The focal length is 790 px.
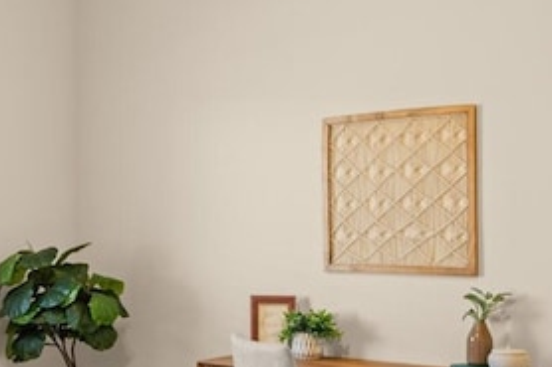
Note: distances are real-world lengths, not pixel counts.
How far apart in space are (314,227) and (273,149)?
1.35ft

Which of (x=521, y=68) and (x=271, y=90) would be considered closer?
(x=521, y=68)

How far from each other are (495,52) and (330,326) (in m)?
1.23

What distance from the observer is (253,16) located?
3.67 m

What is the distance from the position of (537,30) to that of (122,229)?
216 centimetres

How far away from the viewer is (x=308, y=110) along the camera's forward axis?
3464 millimetres

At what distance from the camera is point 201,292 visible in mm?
3711

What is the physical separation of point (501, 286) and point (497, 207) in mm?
295

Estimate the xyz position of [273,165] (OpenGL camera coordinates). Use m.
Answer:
(-0.02, 0.07, -3.55)

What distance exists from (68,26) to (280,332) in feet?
6.71

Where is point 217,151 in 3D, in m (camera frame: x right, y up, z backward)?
(-0.28, 0.14, -3.73)

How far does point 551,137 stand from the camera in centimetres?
291

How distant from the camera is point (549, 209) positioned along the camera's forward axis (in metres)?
2.89

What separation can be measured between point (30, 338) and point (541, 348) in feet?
7.13

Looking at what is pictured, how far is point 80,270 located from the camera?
11.7ft

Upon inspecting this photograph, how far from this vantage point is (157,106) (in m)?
3.95

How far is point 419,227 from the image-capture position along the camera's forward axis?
10.3 ft

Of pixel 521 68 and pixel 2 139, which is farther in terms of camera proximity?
pixel 2 139

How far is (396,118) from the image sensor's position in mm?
3216

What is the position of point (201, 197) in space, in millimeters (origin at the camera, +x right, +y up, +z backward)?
(-354, -70, -3756)
